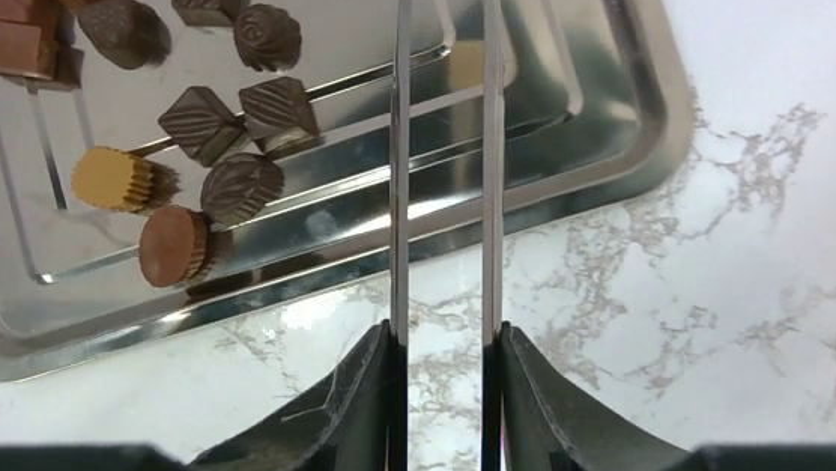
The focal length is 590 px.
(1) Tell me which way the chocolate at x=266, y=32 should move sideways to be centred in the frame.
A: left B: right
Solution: B
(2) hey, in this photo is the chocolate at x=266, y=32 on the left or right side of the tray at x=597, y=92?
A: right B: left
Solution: B
